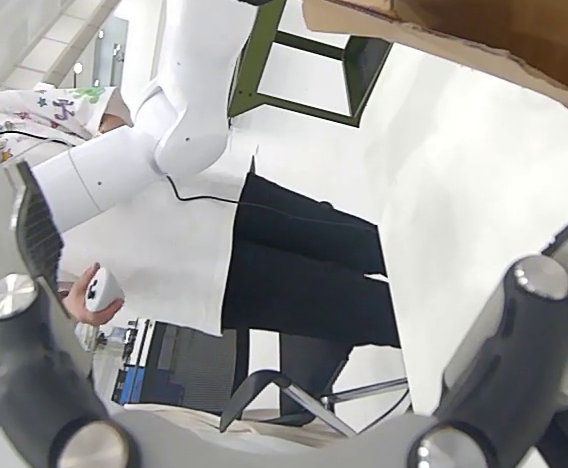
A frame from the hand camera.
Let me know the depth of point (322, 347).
About 111.0 cm.
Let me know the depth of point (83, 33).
About 589.7 cm.
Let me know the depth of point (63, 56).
About 587.1 cm.
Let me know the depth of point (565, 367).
About 7.3 cm.
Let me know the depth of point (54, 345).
About 7.9 cm.
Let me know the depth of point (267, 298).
About 90.2 cm.
